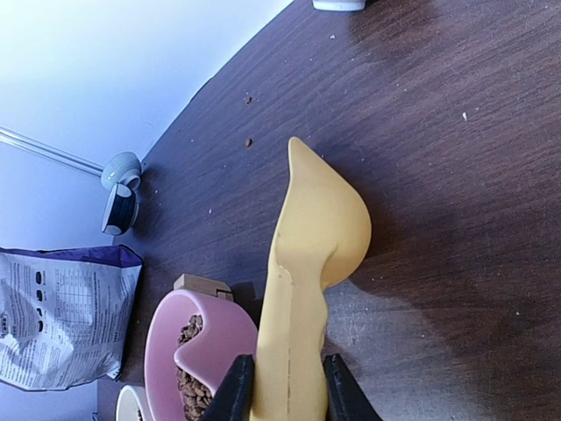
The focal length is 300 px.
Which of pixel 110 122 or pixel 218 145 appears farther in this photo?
pixel 110 122

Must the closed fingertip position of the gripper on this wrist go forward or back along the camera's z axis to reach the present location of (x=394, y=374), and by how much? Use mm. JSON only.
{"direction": "forward", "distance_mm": 36}

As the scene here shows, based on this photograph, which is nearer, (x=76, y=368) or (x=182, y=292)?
(x=182, y=292)

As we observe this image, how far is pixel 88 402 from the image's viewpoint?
1.889 ft

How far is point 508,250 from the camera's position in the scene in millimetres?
107

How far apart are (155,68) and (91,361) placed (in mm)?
534

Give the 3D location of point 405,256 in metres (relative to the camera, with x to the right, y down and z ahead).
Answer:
(0.064, 0.025, 0.147)

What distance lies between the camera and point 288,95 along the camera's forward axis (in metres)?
0.281

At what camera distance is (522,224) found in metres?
0.105

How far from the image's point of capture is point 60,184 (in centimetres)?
72.1

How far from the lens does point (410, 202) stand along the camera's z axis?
15.4cm

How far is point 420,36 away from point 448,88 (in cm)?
5.9

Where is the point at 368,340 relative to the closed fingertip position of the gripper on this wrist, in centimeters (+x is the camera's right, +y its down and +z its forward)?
(4.4, 1.7, 5.4)

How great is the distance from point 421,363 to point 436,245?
0.060 metres

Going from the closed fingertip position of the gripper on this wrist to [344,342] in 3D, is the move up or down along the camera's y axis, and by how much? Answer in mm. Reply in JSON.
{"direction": "down", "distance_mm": 22}

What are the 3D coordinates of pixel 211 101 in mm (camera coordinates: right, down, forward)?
(-118, -172, 448)

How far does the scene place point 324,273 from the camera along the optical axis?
0.386 ft

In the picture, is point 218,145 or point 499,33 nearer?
point 499,33

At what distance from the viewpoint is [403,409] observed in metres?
0.117

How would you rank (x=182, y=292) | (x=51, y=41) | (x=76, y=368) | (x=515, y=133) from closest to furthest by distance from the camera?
(x=515, y=133) < (x=182, y=292) < (x=76, y=368) < (x=51, y=41)

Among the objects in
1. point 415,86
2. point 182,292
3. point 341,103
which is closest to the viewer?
point 415,86

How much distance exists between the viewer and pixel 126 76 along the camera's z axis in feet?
1.684

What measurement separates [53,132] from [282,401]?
2.992ft

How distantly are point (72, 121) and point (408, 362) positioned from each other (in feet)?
2.769

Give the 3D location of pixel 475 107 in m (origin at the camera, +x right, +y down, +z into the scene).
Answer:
(0.107, -0.057, 0.137)

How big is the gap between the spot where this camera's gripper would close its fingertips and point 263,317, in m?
0.020

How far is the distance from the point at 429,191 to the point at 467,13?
0.452 feet
